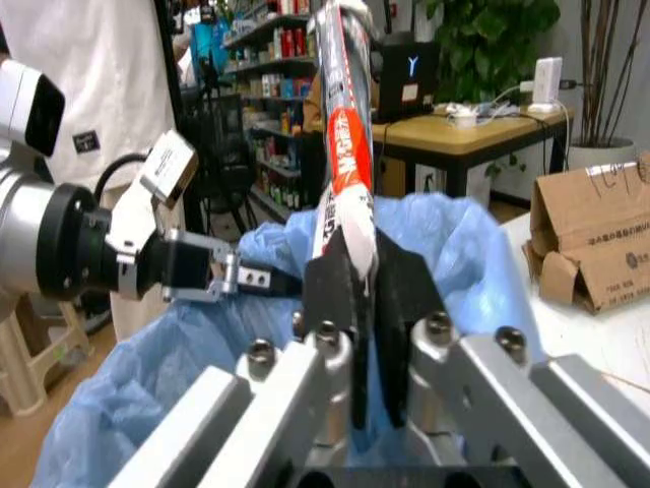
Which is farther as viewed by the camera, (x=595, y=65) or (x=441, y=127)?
(x=595, y=65)

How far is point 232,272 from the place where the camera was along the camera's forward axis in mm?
273

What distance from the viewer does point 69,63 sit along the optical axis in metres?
0.651

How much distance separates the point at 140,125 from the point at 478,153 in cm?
101.4

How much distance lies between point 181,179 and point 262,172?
10.986ft

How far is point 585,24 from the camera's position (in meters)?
1.857

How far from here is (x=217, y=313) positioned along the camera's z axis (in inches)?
10.63

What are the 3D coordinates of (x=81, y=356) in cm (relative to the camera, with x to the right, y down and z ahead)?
(-128.7, 43.5, 172.0)

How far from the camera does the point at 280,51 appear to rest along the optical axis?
2.696 m

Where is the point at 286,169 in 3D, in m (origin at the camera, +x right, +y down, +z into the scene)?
(-0.328, -0.513, 2.912)

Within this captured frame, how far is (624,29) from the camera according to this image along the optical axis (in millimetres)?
1937

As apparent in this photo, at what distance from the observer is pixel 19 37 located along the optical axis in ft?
2.041

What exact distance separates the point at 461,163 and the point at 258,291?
3.204 feet

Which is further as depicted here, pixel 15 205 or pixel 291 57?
pixel 291 57

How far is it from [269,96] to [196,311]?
306.6 centimetres

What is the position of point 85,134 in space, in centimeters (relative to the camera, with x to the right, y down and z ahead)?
(-50.4, -17.7, 68.5)

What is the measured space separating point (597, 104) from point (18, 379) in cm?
320.0

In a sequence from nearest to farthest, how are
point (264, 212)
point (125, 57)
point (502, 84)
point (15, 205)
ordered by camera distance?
point (15, 205), point (125, 57), point (502, 84), point (264, 212)

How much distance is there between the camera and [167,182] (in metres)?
0.258

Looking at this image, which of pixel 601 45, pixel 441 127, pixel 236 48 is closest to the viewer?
pixel 441 127

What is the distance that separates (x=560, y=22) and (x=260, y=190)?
279.5 cm

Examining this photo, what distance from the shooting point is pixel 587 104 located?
6.521 feet

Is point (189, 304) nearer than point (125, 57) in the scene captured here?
Yes
